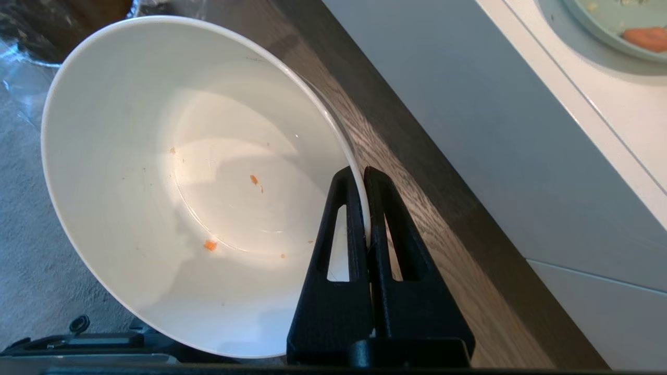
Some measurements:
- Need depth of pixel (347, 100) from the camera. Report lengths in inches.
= 27.4
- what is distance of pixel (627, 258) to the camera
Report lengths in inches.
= 12.8
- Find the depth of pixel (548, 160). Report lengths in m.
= 0.335
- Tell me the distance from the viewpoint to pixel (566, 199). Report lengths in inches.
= 13.8
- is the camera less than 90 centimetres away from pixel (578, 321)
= yes
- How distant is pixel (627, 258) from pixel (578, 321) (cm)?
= 26.8
